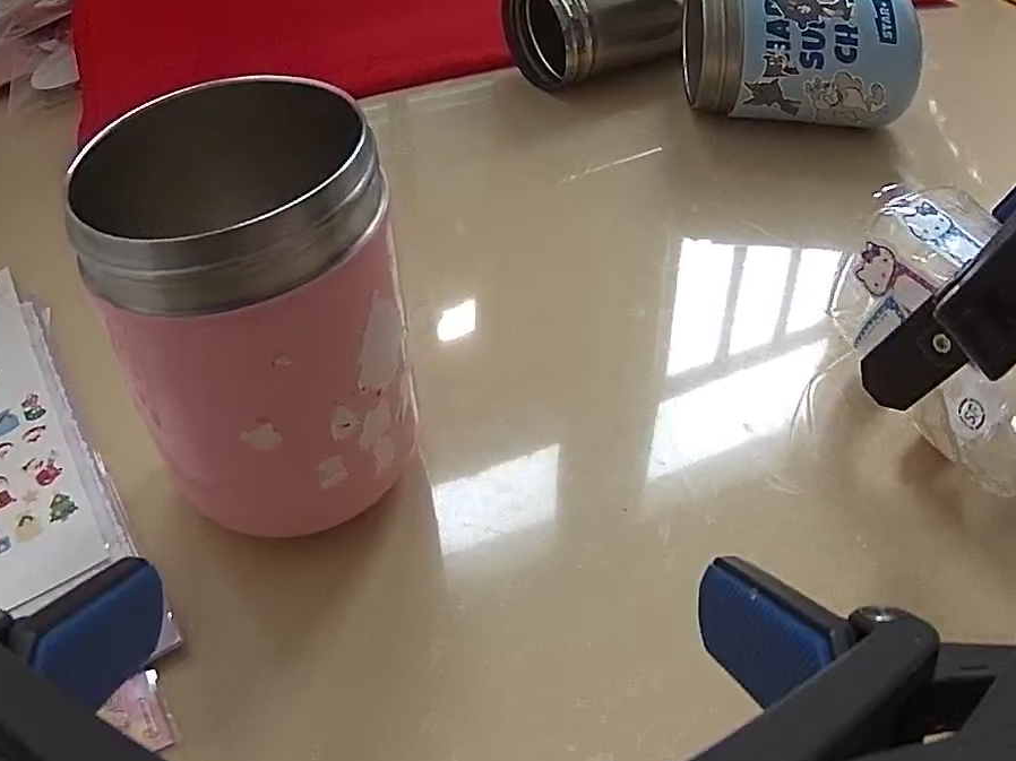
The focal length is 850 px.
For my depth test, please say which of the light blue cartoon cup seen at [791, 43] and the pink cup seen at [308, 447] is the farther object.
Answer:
That would be the light blue cartoon cup.
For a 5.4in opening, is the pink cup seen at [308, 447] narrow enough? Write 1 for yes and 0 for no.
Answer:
1
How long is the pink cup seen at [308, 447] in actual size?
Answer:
About 5.1in, I think.
